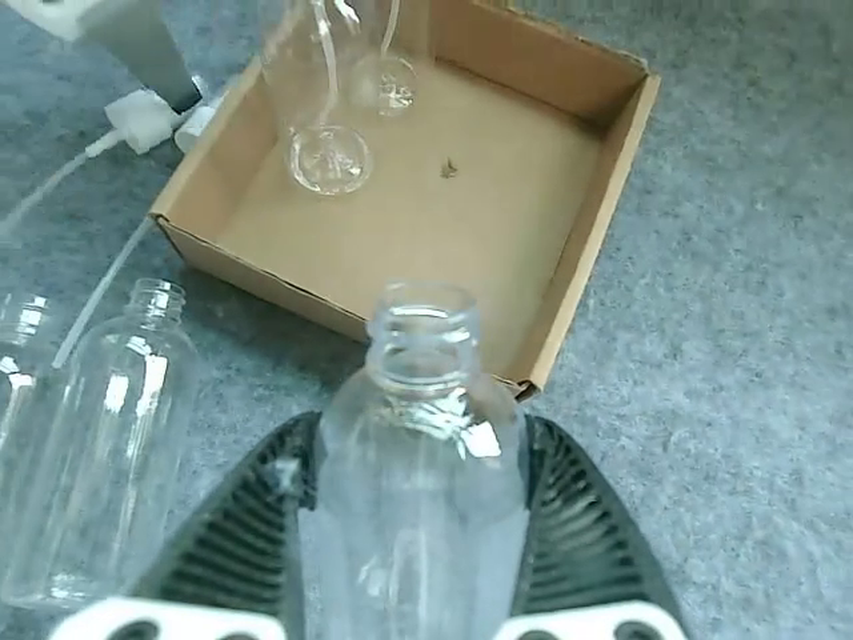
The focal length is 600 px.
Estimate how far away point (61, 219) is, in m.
0.25
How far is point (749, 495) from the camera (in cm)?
24.4
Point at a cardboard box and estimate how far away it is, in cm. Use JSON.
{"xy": [535, 110], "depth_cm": 29.3}
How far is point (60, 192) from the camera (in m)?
0.26
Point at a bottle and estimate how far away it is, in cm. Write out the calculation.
Location: (96, 514)
Edge pixels: (69, 608), (164, 281)
Apparent size = sqrt((164 - 69)^2 + (608 - 281)^2) = 341 px
Physical size ≈ 12.2 cm
Depth = focal length * physical size / apparent size = 600 * 12.2 / 341 = 21.5 cm
